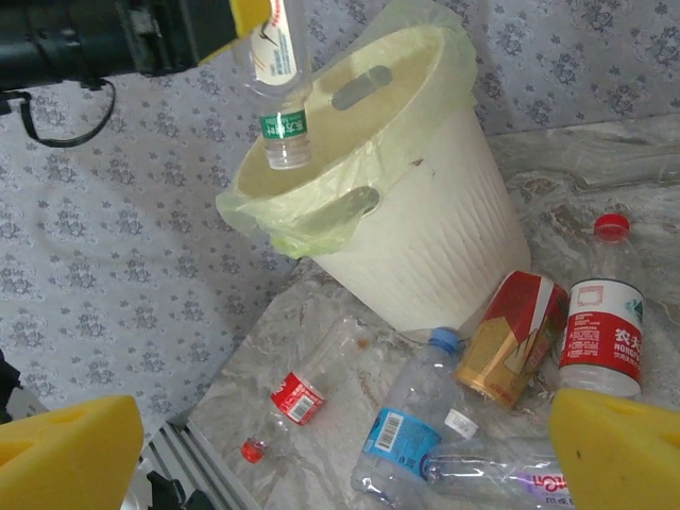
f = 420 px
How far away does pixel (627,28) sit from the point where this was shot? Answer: 49.5 centimetres
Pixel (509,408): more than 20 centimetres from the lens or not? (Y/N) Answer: Y
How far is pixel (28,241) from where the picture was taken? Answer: 63.2 centimetres
